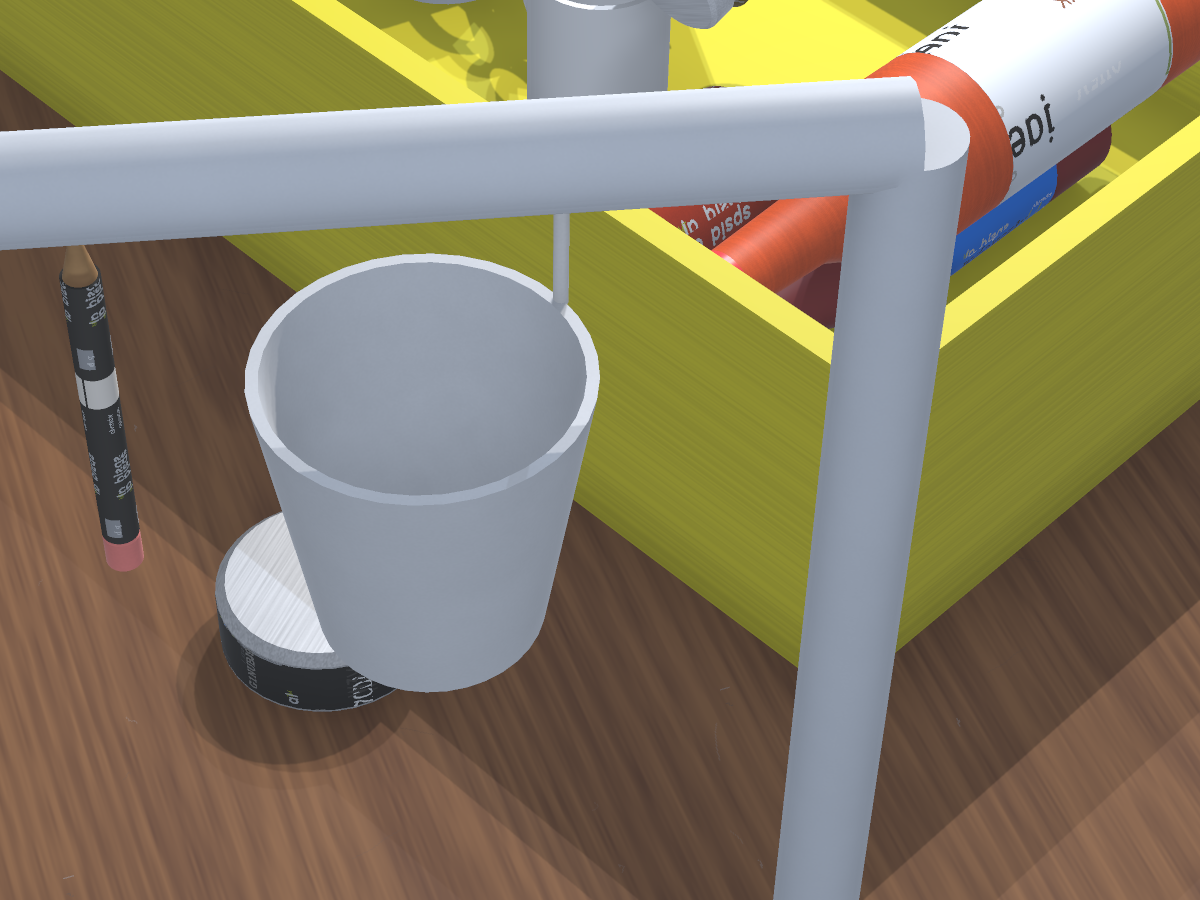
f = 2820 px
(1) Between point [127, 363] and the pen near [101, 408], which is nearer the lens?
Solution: The pen near [101, 408]
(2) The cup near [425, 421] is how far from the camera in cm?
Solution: 69.9 cm
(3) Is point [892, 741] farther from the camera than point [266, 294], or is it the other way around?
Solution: Point [266, 294]
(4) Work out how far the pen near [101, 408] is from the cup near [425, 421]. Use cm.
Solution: 8.2 cm
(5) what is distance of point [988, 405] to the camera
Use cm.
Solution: 106.1 cm
